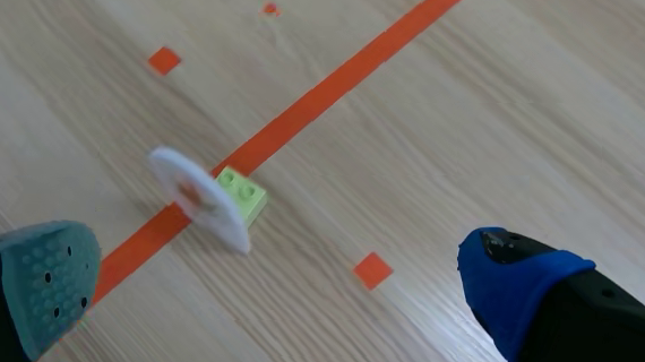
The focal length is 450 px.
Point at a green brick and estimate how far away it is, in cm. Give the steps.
Pixel: (248, 195)
Endpoints: (227, 166), (259, 212)
Apparent span = sqrt((259 - 227)**2 + (212 - 166)**2) = 56 px
True span ~ 3.6 cm
Depth = focal length * true span / apparent span = 450 * 3.6 / 56 = 28.9 cm
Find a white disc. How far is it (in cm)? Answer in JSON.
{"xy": [213, 207], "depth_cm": 26.1}
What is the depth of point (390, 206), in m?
0.305
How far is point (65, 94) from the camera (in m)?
0.318
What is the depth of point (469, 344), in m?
0.282
